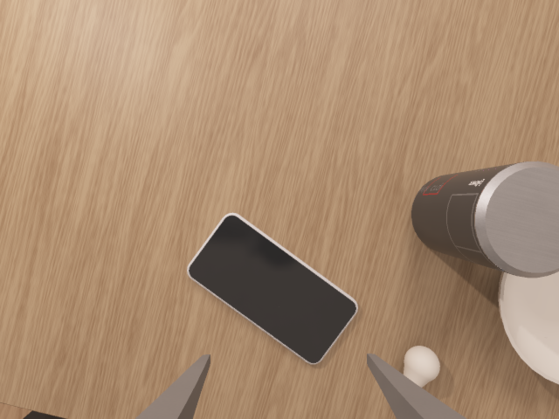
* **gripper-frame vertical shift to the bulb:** 6.6 centimetres down
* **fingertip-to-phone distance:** 15.5 centimetres
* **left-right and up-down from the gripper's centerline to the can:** 13.0 centimetres right, 6.4 centimetres up
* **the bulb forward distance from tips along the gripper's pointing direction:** 13.3 centimetres
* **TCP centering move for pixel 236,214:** 3.9 centimetres left, 6.4 centimetres up
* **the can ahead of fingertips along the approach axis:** 4.9 centimetres
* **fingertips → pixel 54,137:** 29.7 centimetres
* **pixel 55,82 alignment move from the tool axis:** 20.6 centimetres left, 18.6 centimetres up
